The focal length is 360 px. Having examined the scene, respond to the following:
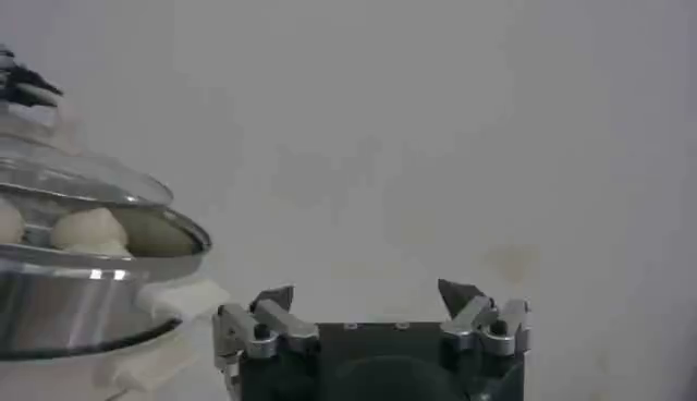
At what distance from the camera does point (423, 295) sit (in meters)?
0.66

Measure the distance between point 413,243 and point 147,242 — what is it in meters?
0.42

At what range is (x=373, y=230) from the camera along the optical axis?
25.88 inches

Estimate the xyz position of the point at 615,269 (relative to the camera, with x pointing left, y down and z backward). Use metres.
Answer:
(-0.467, 0.113, -0.619)

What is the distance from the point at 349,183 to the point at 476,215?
0.24 metres

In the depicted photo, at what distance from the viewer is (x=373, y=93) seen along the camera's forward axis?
646 millimetres

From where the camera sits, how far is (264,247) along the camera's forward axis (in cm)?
67.5

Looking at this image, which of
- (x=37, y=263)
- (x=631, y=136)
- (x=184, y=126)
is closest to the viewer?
(x=37, y=263)

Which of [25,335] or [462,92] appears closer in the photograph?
[25,335]

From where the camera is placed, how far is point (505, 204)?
0.63 meters

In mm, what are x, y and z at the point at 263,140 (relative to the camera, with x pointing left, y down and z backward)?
(169, -126, -682)

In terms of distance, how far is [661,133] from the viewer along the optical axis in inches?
22.96

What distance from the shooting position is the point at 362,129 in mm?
652

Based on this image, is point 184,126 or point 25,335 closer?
point 25,335

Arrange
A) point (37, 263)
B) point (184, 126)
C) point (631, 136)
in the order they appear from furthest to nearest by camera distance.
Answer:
1. point (184, 126)
2. point (631, 136)
3. point (37, 263)

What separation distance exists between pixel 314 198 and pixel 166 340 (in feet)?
1.29

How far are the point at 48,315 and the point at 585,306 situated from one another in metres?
0.74

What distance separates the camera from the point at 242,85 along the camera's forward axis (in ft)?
2.25

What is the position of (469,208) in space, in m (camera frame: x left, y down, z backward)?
(-0.213, 0.005, -0.635)

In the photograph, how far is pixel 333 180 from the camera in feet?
2.19

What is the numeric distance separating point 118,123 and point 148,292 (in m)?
0.58

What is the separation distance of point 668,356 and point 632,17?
580 mm

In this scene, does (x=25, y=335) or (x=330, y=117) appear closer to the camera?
(x=25, y=335)
